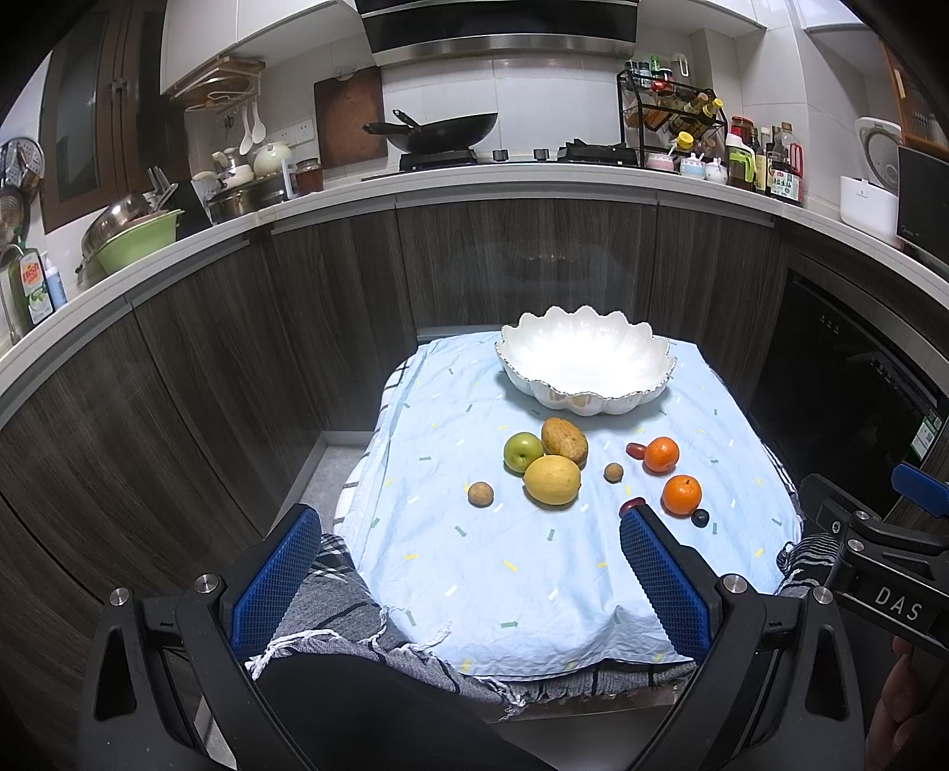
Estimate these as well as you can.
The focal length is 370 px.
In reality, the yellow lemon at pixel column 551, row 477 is 6 centimetres wide.
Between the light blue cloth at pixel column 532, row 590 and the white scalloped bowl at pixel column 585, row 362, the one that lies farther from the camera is the white scalloped bowl.
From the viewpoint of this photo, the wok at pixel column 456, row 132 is 76 centimetres away.
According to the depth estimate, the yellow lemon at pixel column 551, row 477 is 36 centimetres from the camera.
